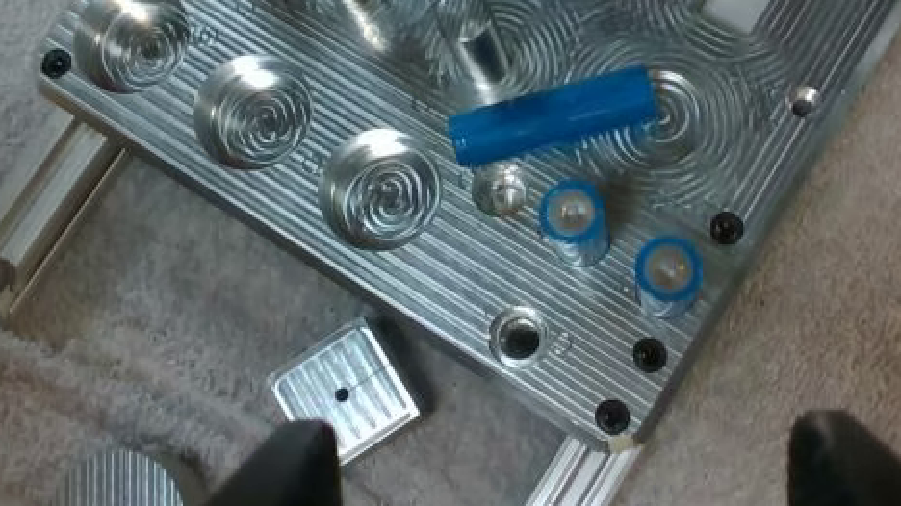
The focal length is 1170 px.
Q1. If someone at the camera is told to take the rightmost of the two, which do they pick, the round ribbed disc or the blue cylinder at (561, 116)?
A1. the blue cylinder

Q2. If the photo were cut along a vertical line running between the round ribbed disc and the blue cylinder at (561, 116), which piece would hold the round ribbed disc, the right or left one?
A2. left

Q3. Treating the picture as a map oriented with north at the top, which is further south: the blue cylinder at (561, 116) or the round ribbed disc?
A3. the round ribbed disc

